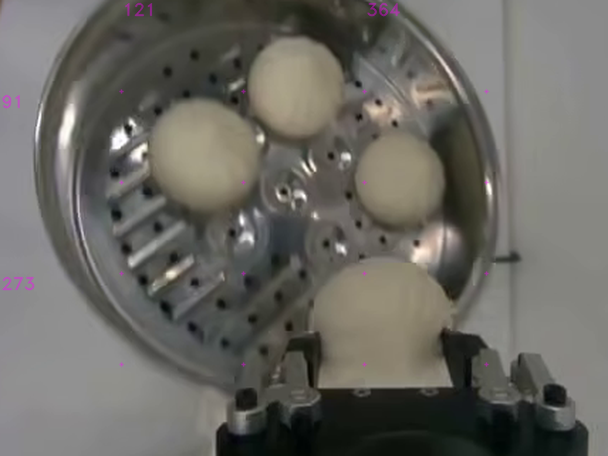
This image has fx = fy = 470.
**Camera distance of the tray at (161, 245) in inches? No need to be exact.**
13 inches

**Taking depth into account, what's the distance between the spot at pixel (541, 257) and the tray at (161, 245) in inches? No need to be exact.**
16 inches

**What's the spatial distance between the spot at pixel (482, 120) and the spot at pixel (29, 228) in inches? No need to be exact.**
16 inches

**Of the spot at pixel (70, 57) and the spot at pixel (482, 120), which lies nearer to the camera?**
the spot at pixel (70, 57)

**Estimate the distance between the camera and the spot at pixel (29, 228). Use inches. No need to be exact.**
18 inches

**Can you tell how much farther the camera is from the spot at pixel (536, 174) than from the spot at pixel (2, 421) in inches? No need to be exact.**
4 inches

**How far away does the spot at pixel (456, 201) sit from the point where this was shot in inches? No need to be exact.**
15 inches

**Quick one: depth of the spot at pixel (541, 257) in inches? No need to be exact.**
20 inches

